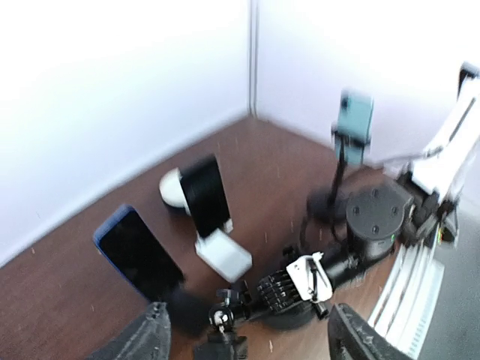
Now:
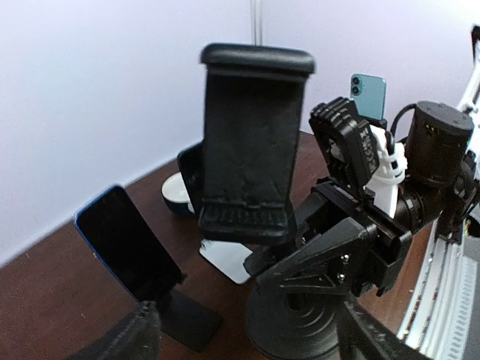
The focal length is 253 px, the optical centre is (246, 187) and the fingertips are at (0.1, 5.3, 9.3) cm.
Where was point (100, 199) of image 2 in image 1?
[119, 222]
